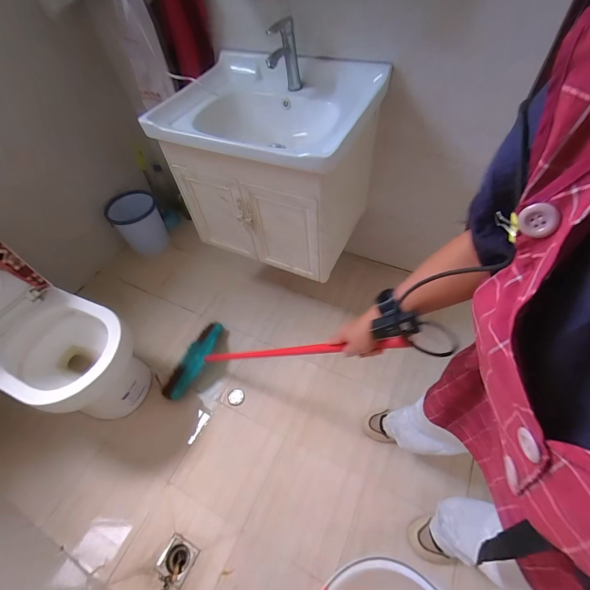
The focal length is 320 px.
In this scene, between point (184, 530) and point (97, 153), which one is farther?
point (97, 153)

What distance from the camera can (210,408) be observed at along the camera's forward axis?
47.43 inches

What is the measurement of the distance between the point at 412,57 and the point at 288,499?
142.1 centimetres

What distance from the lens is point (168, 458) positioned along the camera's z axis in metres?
1.11

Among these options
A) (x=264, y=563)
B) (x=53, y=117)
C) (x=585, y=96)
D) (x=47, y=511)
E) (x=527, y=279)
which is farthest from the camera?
(x=53, y=117)

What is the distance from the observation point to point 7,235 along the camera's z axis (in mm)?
1589

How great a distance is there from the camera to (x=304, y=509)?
99.6 cm

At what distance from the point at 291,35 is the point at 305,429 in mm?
1253

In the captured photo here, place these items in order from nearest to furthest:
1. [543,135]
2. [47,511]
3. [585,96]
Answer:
[585,96], [543,135], [47,511]

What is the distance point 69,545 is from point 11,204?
1482mm

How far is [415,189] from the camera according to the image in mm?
1430

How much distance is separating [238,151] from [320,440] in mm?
965

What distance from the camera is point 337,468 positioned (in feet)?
3.44

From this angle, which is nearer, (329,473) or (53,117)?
(329,473)

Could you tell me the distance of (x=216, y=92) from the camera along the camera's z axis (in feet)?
3.61

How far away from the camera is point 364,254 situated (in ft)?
5.09

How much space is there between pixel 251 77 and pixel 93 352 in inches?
44.95

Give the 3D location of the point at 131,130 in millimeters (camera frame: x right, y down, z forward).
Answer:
(-715, -717, 1383)

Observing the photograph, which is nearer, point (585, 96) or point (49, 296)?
point (585, 96)

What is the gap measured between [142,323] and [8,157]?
3.002 feet

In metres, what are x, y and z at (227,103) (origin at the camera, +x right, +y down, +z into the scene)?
(-0.220, -0.628, 1.042)

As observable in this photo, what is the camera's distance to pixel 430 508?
3.181 feet

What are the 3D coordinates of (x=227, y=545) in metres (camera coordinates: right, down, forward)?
(-0.207, 0.768, 0.971)
